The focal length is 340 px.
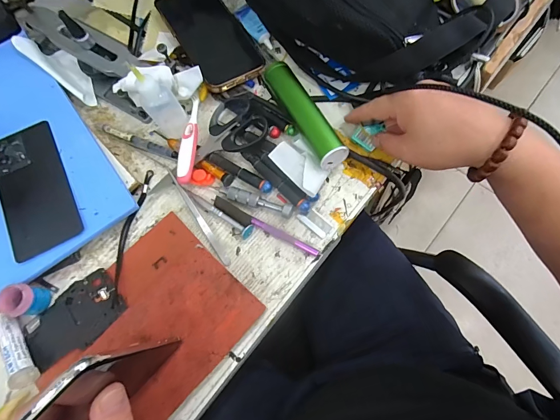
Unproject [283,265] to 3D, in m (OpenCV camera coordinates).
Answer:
(0.005, 0.060, 0.360)

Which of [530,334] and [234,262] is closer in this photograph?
[234,262]

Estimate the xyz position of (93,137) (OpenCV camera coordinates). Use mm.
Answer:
(-218, -86, 415)

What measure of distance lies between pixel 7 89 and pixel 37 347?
0.31 m

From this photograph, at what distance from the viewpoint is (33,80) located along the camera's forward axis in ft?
1.46

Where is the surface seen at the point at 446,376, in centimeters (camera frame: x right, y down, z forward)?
(17.3, 17.3, 33.4)

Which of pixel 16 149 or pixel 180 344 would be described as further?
pixel 16 149

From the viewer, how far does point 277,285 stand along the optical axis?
0.35m

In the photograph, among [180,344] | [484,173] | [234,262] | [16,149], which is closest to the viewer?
[484,173]

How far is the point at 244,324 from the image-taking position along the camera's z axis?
31.5cm

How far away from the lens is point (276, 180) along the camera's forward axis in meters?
0.38

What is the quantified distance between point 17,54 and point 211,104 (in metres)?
0.26

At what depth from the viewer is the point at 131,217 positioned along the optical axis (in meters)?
0.40

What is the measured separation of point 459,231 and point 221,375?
1.00m

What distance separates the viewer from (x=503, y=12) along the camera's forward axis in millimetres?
395

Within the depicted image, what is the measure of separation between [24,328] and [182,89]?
30.2 centimetres

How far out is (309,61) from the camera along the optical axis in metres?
0.44

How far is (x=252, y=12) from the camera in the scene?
0.44 m

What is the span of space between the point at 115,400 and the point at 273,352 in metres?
0.39

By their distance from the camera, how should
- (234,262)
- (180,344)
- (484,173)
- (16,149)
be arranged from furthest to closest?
(16,149), (234,262), (180,344), (484,173)

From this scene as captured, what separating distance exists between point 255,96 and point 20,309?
334 mm

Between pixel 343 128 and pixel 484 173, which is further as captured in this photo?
pixel 343 128

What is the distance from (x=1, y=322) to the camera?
363mm
